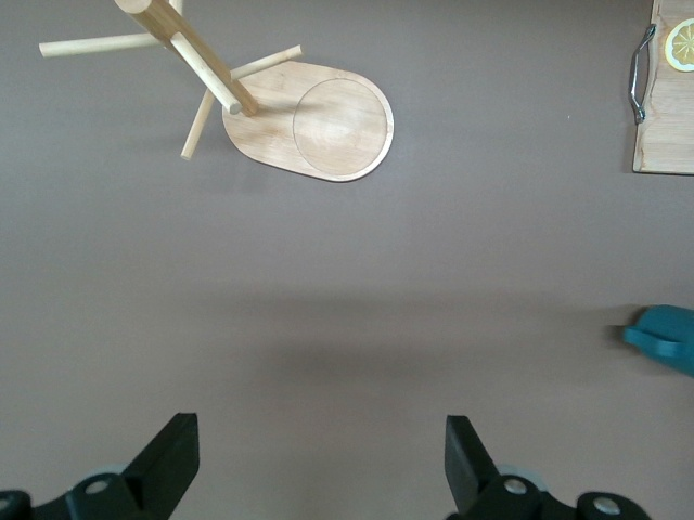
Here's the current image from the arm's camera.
The Euclidean distance from the gripper fingertips to the rack near (315,118) is 442mm.
